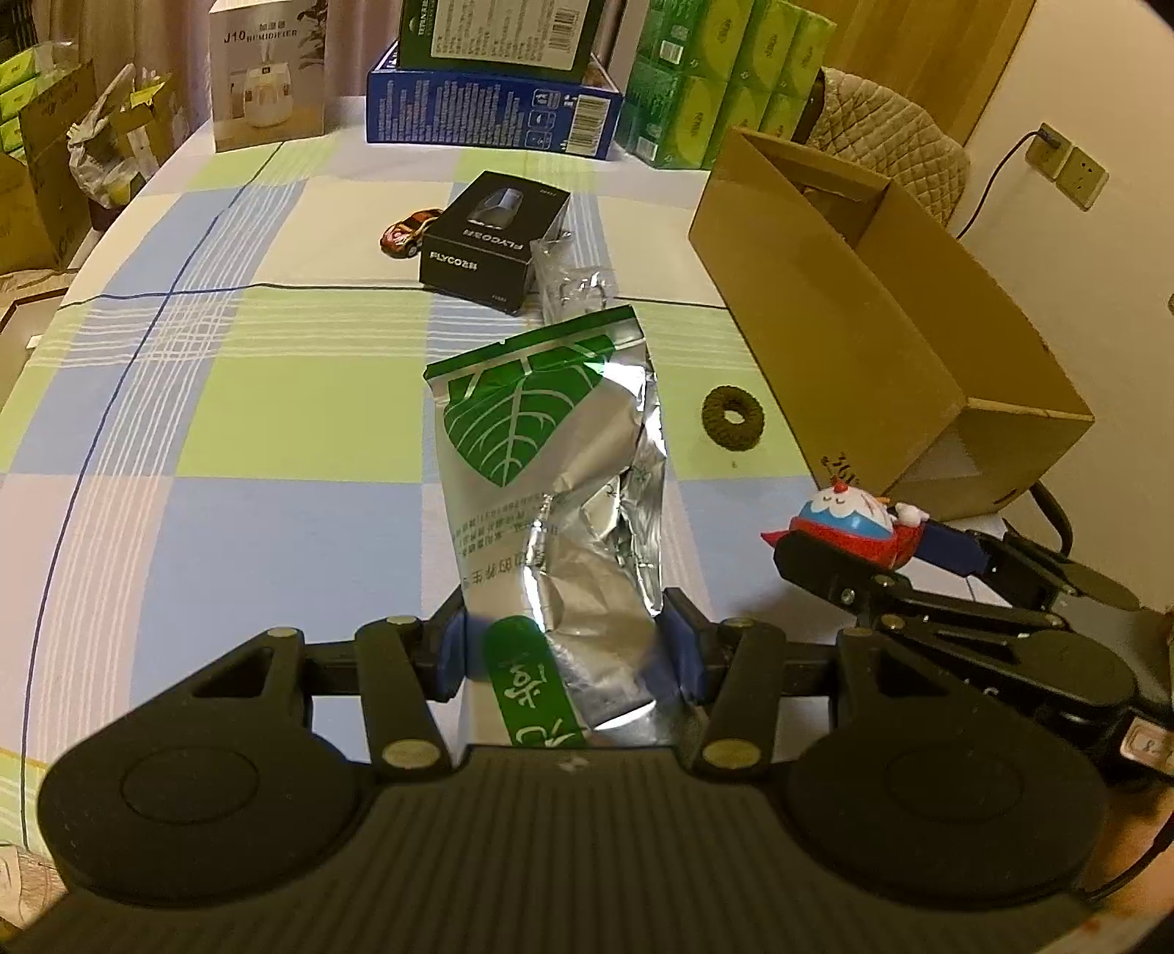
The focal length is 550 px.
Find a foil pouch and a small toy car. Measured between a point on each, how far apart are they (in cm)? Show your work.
Foil pouch: at (548, 419), depth ≈ 14.6 cm
Small toy car: at (401, 240), depth ≈ 38.6 cm
Difference in the image plane ≈ 20.7 cm
Depth difference = 38.6 - 14.6 = 24.0 cm
Total distance = sqrt(difference in the image plane^2 + depth difference^2) = sqrt(20.7^2 + 24.0^2) = 31.7 cm
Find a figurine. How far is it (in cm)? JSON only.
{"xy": [841, 514], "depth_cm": 18.8}
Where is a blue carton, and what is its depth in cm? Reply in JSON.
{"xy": [438, 107], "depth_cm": 48.9}
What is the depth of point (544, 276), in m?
0.329
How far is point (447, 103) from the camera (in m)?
0.488
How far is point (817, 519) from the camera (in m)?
0.193
